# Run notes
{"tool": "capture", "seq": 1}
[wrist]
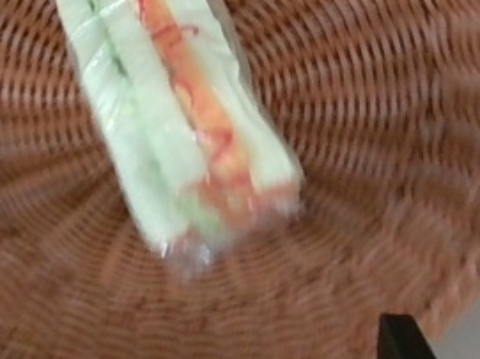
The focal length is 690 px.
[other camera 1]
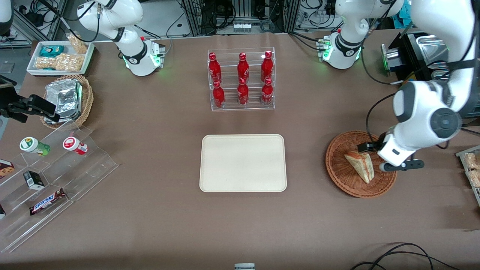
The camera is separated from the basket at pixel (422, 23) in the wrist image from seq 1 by 11.3 inches.
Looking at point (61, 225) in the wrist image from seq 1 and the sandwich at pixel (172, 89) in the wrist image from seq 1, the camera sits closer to the sandwich at pixel (172, 89) in the wrist image from seq 1.
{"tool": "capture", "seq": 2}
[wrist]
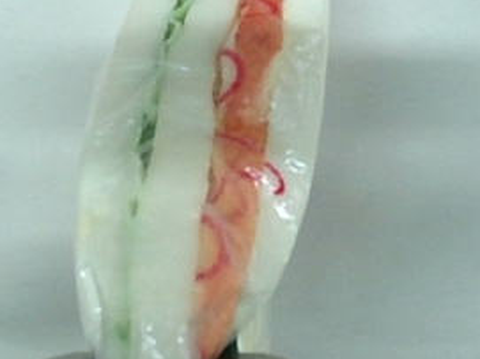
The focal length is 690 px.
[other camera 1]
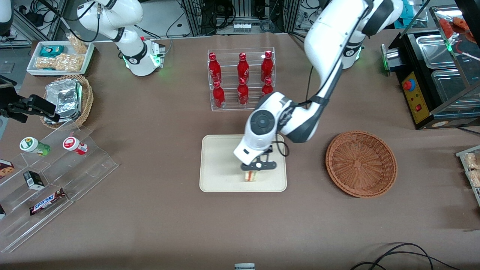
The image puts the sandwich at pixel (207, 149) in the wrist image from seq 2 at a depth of 5.0 inches.
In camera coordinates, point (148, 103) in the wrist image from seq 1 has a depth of 8.3 inches.
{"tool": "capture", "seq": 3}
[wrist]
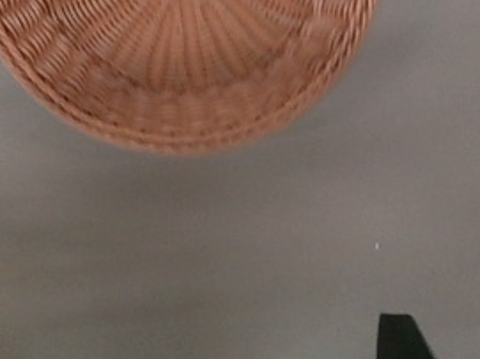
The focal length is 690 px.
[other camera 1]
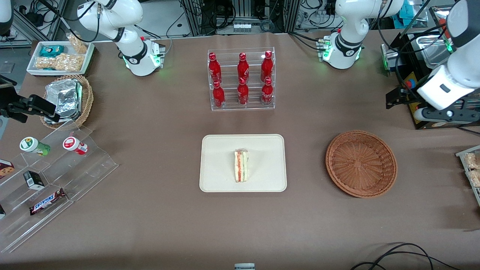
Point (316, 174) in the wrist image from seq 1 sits 12.4 inches from the camera.
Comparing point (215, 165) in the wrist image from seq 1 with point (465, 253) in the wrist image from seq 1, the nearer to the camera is point (215, 165) in the wrist image from seq 1.
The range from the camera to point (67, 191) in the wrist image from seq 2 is 10.2 inches.
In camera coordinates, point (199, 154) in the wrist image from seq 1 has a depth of 8.1 inches.
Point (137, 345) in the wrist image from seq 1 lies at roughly 13.0 inches from the camera.
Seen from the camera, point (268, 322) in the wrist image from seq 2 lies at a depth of 11.2 inches.
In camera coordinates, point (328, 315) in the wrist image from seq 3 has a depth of 25.0 inches.
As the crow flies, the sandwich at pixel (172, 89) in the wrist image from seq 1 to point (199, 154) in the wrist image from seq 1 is 0.9 inches.
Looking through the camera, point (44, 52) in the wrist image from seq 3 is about 19.7 inches away.
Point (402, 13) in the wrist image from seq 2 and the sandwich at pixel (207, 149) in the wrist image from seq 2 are 5.9 inches apart.
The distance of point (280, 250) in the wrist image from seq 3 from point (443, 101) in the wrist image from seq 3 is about 7.4 inches.
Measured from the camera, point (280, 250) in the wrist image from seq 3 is 24.0 inches away.
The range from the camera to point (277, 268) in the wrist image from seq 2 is 5.1 inches.
